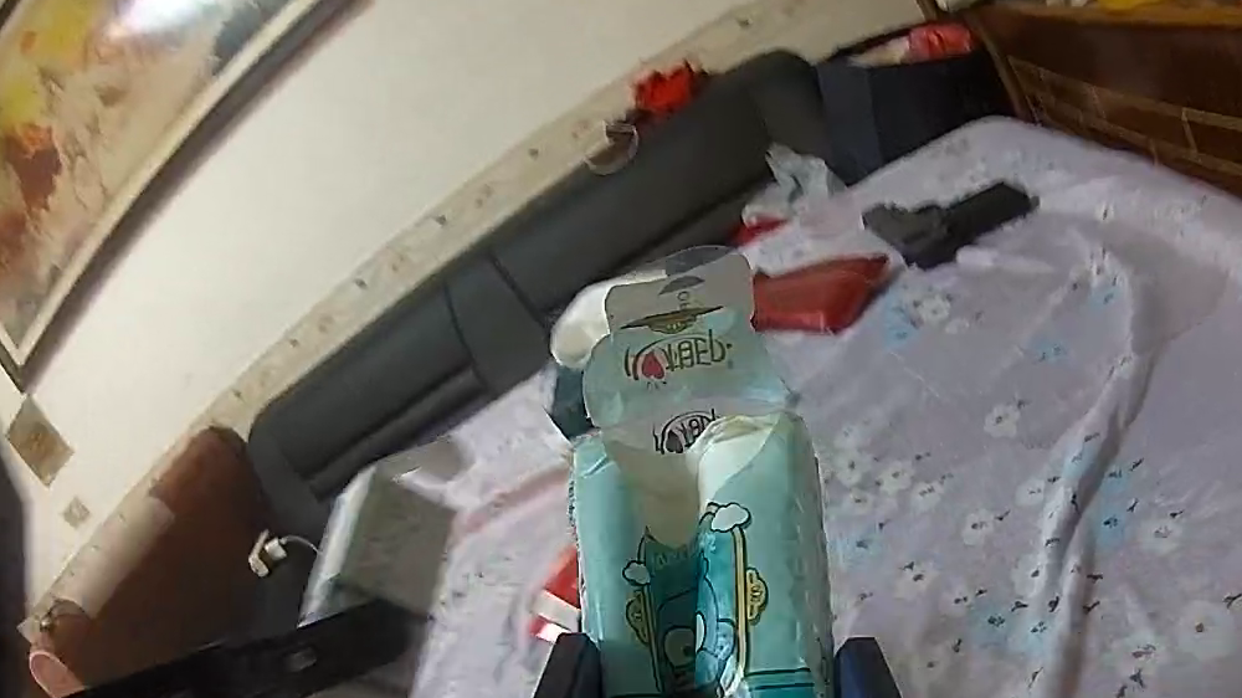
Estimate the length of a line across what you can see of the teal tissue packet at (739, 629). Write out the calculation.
Physical size ≈ 3.6 cm
Edge pixels: (594, 639), (828, 623)
Size in the image = √((828 - 594)² + (639 - 623)²) = 235 px
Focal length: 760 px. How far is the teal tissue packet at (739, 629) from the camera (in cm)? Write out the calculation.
Distance = focal length · physical size / size in the image = 760 · 3.6 / 235 = 11.6 cm
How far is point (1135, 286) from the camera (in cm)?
39.7
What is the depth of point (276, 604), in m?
1.684
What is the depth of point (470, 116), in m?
1.695
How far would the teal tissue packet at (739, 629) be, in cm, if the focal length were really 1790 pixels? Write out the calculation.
Distance = focal length · physical size / size in the image = 1790 · 3.6 / 235 = 27.4 cm
